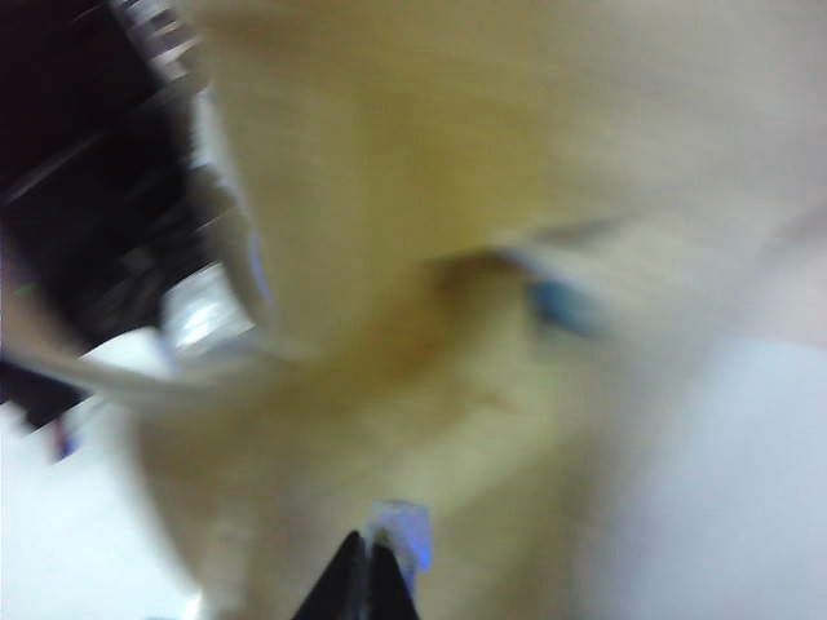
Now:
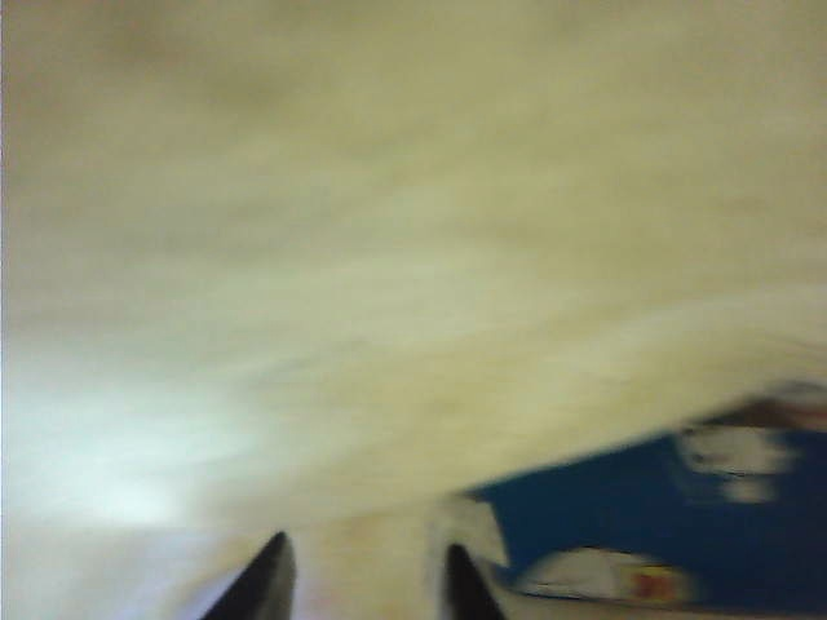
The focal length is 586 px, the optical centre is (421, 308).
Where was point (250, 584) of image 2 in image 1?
on the gripper
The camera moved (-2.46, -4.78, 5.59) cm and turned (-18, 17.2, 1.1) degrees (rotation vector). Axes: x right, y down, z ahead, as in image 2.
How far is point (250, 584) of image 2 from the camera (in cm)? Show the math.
In image 1: it moves with the camera, so can't triangulate
Depth by eye ≈ 8.2 cm
